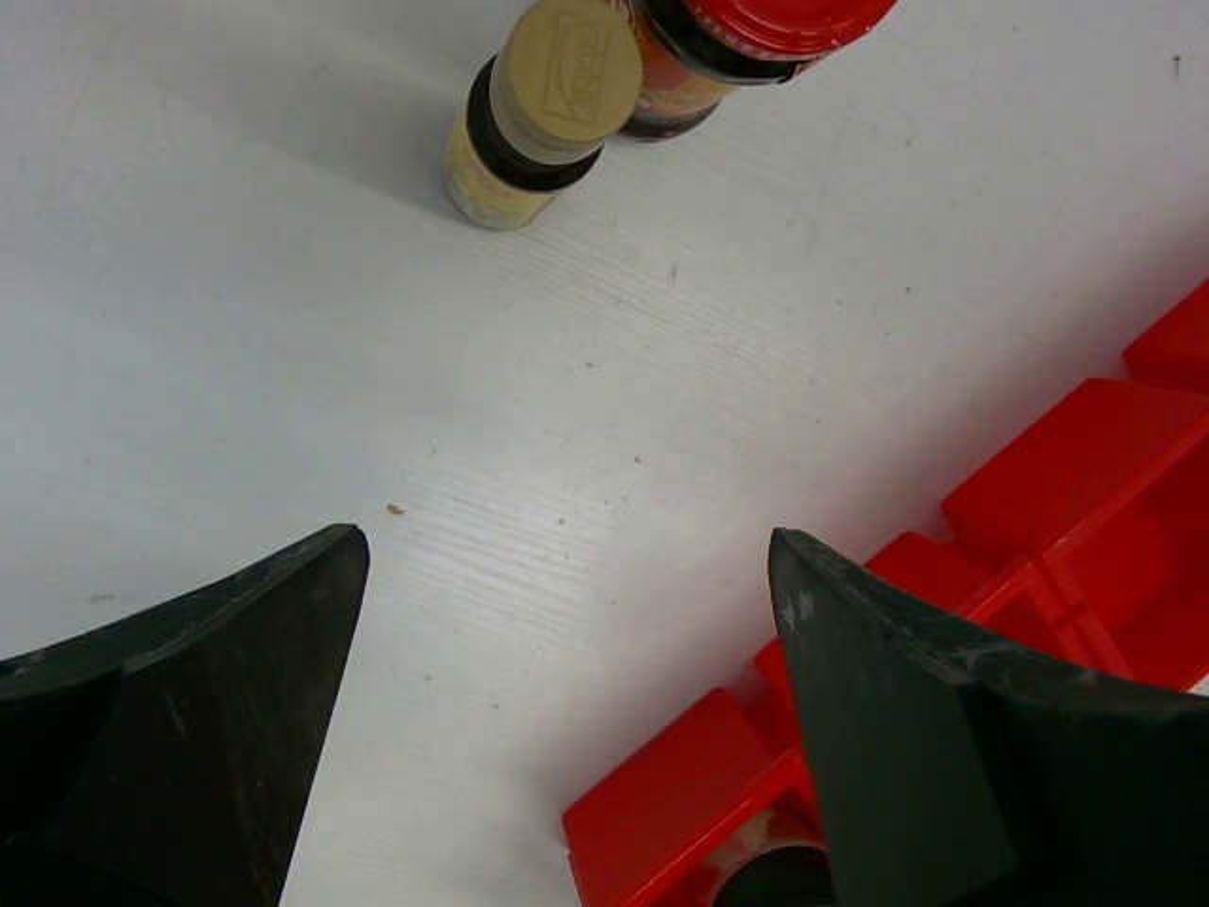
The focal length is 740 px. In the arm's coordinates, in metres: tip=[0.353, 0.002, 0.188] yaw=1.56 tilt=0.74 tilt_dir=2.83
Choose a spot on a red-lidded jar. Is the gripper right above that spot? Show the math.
Red-lidded jar: at (707, 48)
Spot straight below the gripper: (476, 429)
Offset right in the image ~ 0.048 m
Offset up in the image ~ 0.113 m
Image right, in the arm's axes = (cos(yaw), sin(yaw)) = (cos(1.56), sin(1.56)) = (0.011, 1.000)
Image up, in the arm's axes = (-sin(yaw), cos(yaw)) = (-1.000, 0.011)
Move = offset right * image right + offset up * image up = 0.048 * (0.011, 1.000) + 0.113 * (-1.000, 0.011) = (-0.112, 0.049) m
Goal = tip + move = (0.353, 0.002) + (-0.112, 0.049) = (0.241, 0.051) m
Length of the move = sqrt((-0.112)**2 + 0.049**2) = 0.122 m
Lined up (within 0.02 m)? 0.122 >= 0.02, so no
